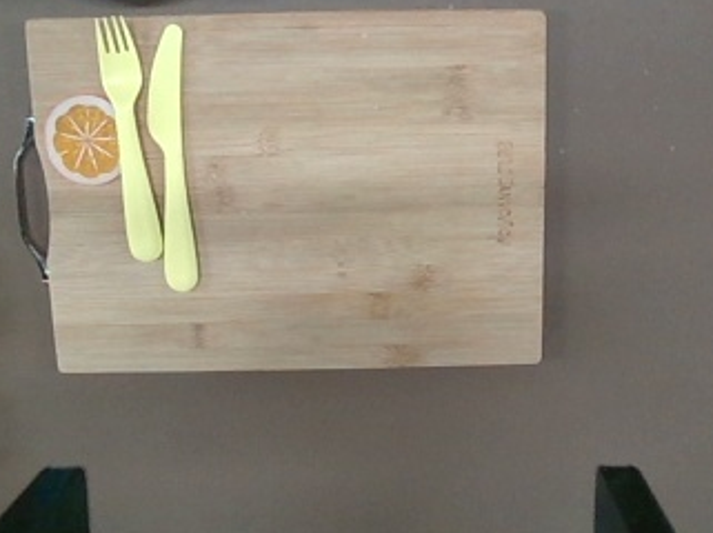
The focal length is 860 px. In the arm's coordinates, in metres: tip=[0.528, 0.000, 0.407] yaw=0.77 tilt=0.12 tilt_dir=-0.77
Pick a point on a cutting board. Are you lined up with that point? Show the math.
Cutting board: at (363, 145)
Where the gripper would land: (379, 129)
Offset right in the image ≈ -0.010 m
Offset up in the image ≈ -0.009 m
Image right, in the arm's axes = (cos(yaw), sin(yaw)) = (cos(0.77), sin(0.77)) = (0.718, 0.696)
Image up, in the arm's axes = (-sin(yaw), cos(yaw)) = (-0.696, 0.718)
Move = offset right * image right + offset up * image up = -0.010 * (0.718, 0.696) + (-0.009) * (-0.696, 0.718) = (-0.001, -0.013) m
Goal = tip + move = (0.528, 0.000) + (-0.001, -0.013) = (0.527, -0.013) m
Length of the move = sqrt((-0.001)^2 + (-0.013)^2) = 0.013 m
Lined up (within 0.02 m)? 0.013 < 0.02, so yes
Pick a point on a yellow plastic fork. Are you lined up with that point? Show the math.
Yellow plastic fork: at (121, 74)
Where the gripper would land: (379, 129)
Offset right in the image ≈ -0.160 m
Offset up in the image ≈ 0.040 m
Image right, in the arm's axes = (cos(yaw), sin(yaw)) = (cos(0.77), sin(0.77)) = (0.718, 0.696)
Image up, in the arm's axes = (-sin(yaw), cos(yaw)) = (-0.696, 0.718)
Move = offset right * image right + offset up * image up = -0.160 * (0.718, 0.696) + 0.040 * (-0.696, 0.718) = (-0.143, -0.083) m
Goal = tip + move = (0.528, 0.000) + (-0.143, -0.083) = (0.385, -0.083) m
Length of the move = sqrt((-0.143)^2 + (-0.083)^2) = 0.165 m
Lined up (within 0.02 m)? 0.165 >= 0.02, so no
